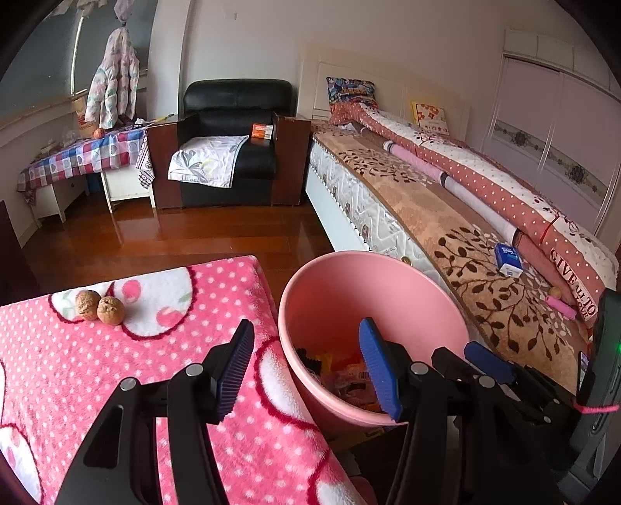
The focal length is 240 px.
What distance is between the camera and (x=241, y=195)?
133.7 centimetres

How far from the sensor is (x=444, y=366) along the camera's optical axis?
151mm

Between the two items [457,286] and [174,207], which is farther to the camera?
[174,207]

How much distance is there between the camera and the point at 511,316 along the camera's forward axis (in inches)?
11.49

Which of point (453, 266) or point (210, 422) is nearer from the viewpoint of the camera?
point (210, 422)

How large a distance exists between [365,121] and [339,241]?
763 millimetres

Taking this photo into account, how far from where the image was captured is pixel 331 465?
144 mm

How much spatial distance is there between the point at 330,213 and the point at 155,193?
1.054m

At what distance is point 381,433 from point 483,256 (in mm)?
405

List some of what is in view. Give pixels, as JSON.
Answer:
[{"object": "pink dotted blanket", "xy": [58, 369]}]

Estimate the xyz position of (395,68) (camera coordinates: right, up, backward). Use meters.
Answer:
(0.729, 1.638, -1.412)

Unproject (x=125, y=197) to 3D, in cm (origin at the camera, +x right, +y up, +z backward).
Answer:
(-122.4, 44.3, -120.4)

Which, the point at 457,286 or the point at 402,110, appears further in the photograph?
the point at 402,110

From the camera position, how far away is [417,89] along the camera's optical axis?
5.046ft

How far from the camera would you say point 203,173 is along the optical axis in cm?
114.5

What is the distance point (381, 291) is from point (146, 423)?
0.331 metres

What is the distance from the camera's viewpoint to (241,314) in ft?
0.828

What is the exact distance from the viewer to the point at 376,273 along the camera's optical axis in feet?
1.082
